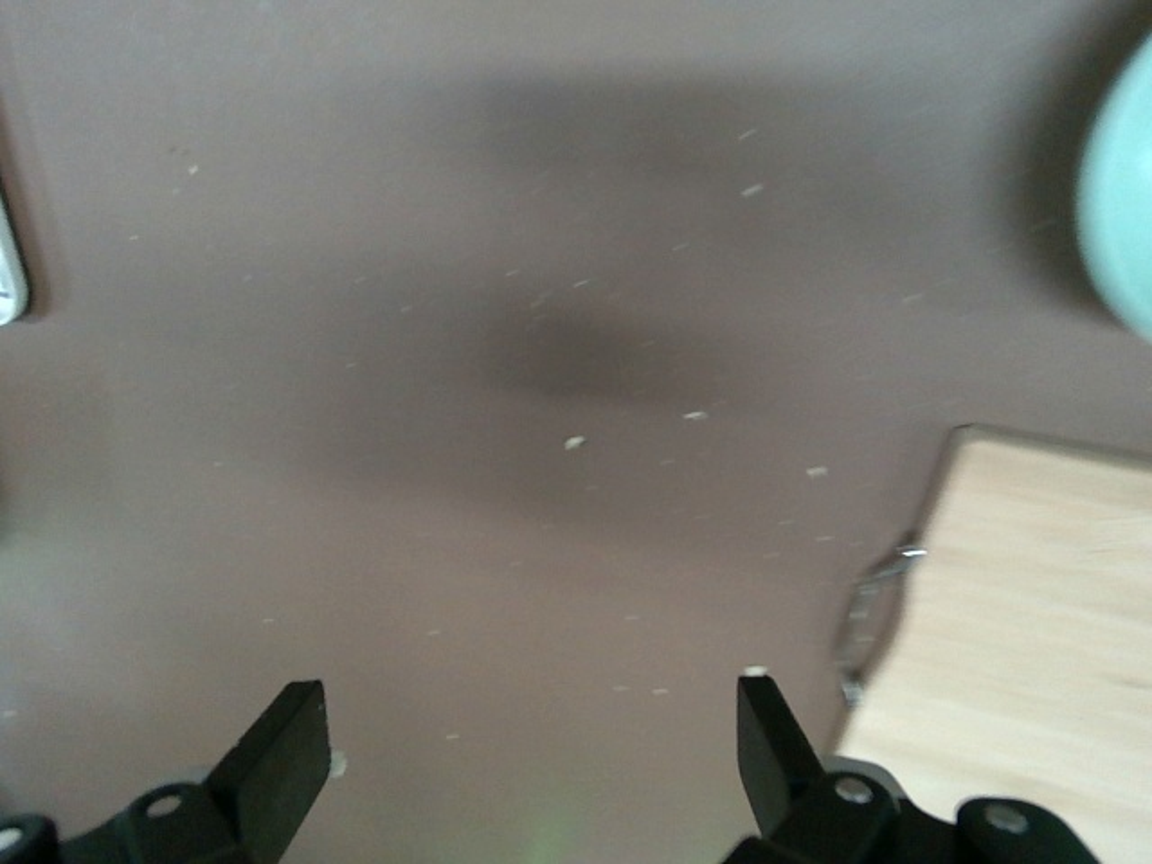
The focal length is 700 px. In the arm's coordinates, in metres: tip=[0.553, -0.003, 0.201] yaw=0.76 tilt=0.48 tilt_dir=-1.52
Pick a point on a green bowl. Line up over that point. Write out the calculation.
Green bowl: pixel (1113, 197)
Spot straight below the gripper: (688, 373)
Gap right in the image ~ 0.142 m
Gap up in the image ~ 0.091 m
Image right, in the arm's axes = (cos(yaw), sin(yaw)) = (cos(0.76), sin(0.76)) = (0.725, 0.689)
Image up, in the arm's axes = (-sin(yaw), cos(yaw)) = (-0.689, 0.725)
Move = gap right * image right + gap up * image up = 0.142 * (0.725, 0.689) + 0.091 * (-0.689, 0.725) = (0.040, 0.164) m
Goal = tip + move = (0.553, -0.003) + (0.040, 0.164) = (0.593, 0.161) m
Length of the move = sqrt(0.040**2 + 0.164**2) = 0.169 m
Lined up already (within 0.02 m)? 0.169 >= 0.02, so no
